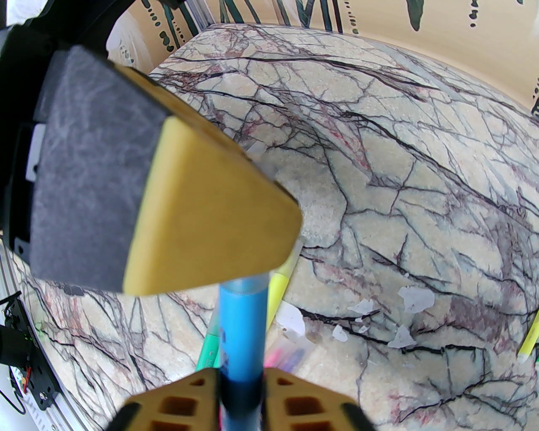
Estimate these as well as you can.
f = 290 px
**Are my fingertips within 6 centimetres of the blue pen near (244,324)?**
Yes.

